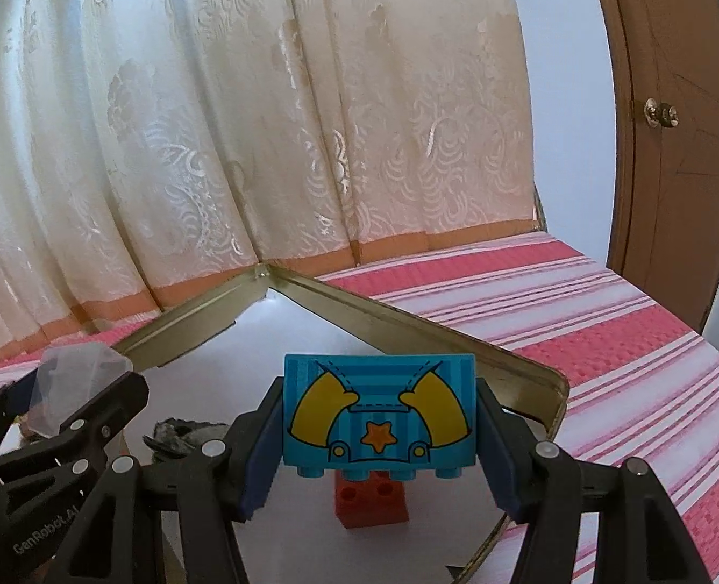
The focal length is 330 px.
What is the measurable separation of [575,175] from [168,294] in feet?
2.125

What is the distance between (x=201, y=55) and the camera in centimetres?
25.8

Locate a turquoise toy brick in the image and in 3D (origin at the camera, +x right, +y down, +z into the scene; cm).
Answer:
[380, 410], at (0.6, 3.6, 9.6)

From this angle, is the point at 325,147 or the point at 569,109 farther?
the point at 569,109

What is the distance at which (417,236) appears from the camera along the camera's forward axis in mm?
391

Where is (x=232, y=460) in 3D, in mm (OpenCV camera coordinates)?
(-33, 42, 72)

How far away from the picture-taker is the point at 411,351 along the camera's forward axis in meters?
0.216

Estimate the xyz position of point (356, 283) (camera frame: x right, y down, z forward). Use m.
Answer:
(-0.003, -0.009, 0.364)

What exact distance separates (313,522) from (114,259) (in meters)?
0.372

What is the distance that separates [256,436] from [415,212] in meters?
0.335

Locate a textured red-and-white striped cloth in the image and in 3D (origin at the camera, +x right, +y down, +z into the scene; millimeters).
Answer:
[642, 336], at (241, 37, 204)

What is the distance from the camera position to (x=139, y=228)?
327 millimetres

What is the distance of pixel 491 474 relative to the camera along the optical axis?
0.253ft

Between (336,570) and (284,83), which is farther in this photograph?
(284,83)

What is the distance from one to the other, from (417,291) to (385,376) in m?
0.238

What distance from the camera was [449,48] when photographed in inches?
10.56

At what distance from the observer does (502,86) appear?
0.964ft

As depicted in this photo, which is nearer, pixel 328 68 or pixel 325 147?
pixel 328 68

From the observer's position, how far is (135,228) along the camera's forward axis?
1.070ft

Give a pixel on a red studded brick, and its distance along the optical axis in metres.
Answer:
(371,505), 0.123 metres
